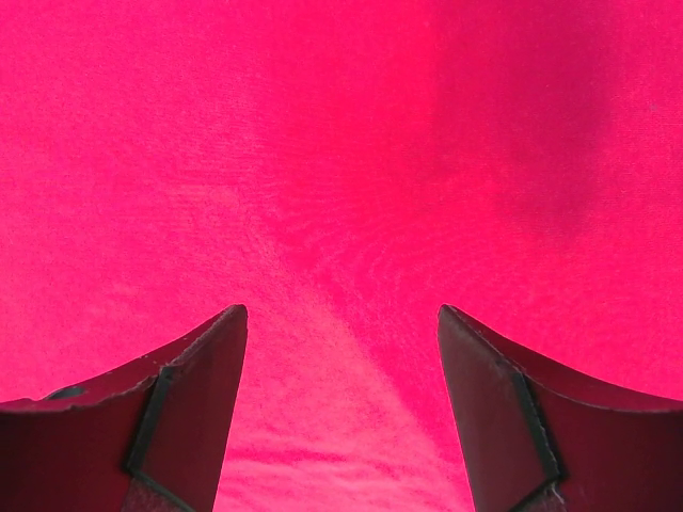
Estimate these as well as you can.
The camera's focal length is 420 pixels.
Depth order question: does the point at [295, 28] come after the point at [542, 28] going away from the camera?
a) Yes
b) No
a
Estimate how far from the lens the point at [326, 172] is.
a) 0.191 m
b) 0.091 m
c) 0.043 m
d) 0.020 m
a
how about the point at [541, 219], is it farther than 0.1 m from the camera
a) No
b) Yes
b
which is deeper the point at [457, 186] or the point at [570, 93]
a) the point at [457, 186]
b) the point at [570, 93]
a
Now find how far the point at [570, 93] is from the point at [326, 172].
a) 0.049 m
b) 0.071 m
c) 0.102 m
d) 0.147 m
c
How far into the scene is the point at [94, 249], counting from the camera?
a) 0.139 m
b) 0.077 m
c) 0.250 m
c
